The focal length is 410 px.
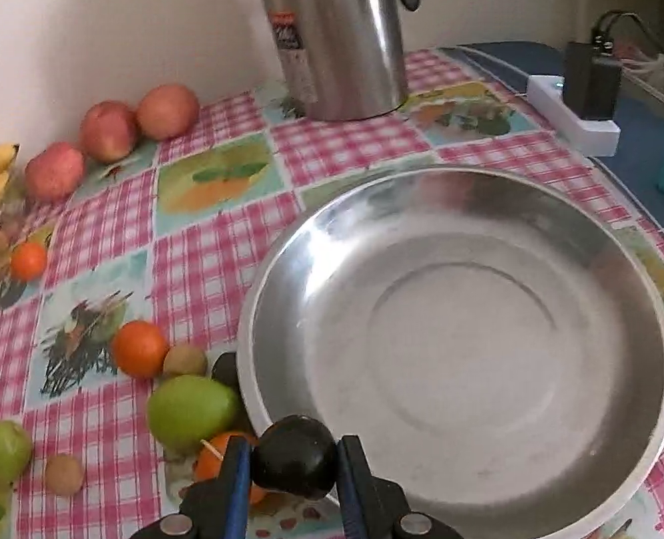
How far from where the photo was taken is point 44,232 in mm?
370

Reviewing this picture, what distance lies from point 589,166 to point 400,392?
0.264 metres

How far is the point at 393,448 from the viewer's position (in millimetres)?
179

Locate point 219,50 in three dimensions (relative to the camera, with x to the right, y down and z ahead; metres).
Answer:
(-0.128, -0.279, 0.442)

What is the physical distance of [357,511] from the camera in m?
0.079

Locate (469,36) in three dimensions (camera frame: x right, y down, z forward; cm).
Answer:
(20.3, -34.4, 49.8)

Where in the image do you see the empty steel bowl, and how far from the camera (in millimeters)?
[458,353], 209 millimeters

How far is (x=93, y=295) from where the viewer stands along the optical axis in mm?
288

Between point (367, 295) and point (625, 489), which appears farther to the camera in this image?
point (367, 295)

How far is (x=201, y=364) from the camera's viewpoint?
21.3 centimetres

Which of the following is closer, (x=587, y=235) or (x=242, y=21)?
(x=587, y=235)

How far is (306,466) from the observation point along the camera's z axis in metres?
0.103

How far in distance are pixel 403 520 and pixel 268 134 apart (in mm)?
378

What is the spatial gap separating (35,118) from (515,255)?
21.81 inches

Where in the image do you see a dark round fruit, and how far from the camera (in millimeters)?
(296, 464), 103 millimeters

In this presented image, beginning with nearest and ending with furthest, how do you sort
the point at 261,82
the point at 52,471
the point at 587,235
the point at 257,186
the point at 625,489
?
the point at 625,489 < the point at 52,471 < the point at 587,235 < the point at 257,186 < the point at 261,82

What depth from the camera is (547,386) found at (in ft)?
0.613

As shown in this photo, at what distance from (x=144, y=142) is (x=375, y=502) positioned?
492 millimetres

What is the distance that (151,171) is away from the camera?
0.386 m
